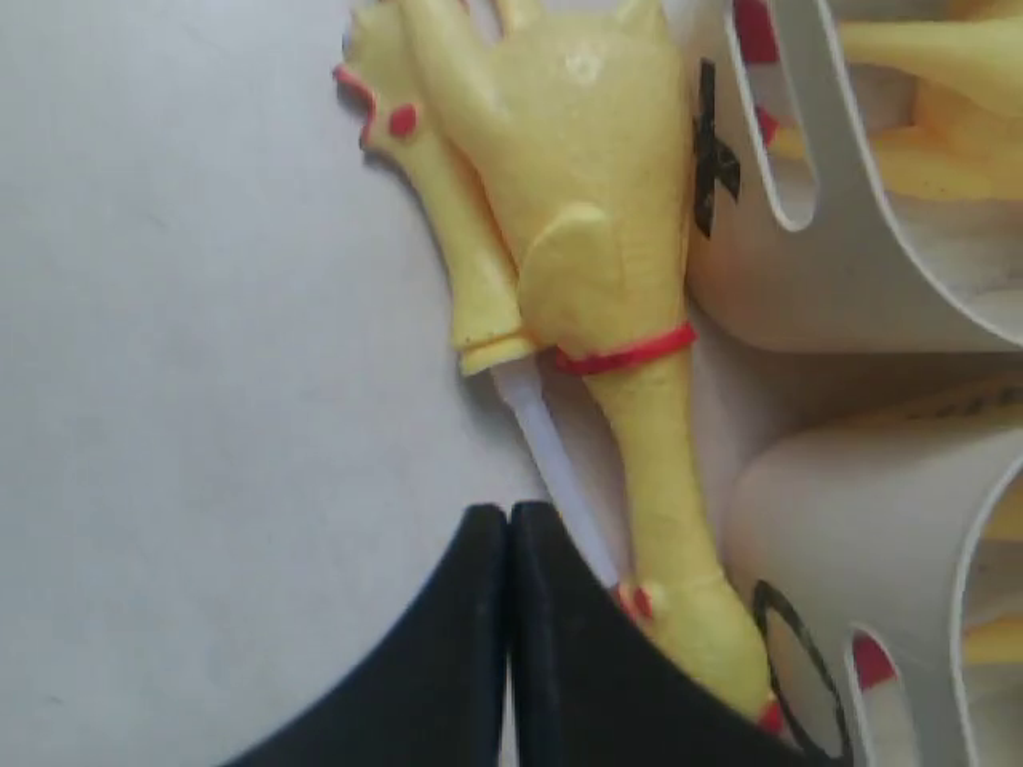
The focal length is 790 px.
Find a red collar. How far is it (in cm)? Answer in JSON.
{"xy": [641, 352], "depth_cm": 26.0}
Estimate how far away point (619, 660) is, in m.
0.07
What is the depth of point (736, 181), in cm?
26.0
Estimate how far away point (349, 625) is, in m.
0.30
